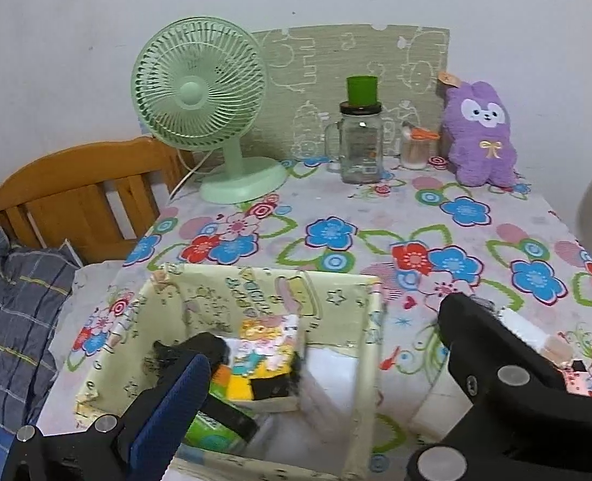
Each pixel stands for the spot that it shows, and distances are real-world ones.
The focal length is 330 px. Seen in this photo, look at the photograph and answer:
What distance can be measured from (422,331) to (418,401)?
0.259 ft

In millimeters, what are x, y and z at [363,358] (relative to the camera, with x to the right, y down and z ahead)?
(39, 70, 185)

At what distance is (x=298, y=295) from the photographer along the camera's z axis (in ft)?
0.850

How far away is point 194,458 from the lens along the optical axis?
0.142 meters

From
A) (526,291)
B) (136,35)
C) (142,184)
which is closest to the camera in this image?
(526,291)

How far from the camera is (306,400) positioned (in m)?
0.254

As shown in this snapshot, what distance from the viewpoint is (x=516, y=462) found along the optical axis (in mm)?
37

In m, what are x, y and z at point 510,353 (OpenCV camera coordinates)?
(0.049, 0.026, 0.062)

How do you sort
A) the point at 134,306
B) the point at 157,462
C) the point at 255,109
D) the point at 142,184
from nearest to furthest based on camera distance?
the point at 157,462, the point at 134,306, the point at 255,109, the point at 142,184

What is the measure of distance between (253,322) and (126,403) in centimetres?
12.8

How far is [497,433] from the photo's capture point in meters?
0.044

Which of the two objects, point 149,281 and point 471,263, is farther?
point 471,263

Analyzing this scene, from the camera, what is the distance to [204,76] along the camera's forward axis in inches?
16.22

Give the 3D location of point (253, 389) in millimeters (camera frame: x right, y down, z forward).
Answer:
(-33, 104, 217)

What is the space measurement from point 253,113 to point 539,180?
67.8 cm

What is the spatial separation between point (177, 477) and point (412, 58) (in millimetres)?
729

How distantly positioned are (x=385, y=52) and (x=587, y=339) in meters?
0.590

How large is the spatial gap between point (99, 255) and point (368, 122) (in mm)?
867

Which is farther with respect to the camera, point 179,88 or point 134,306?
point 179,88

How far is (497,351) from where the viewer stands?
6.6 cm

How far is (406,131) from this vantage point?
586 millimetres

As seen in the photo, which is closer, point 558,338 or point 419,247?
point 558,338

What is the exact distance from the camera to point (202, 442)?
209 mm
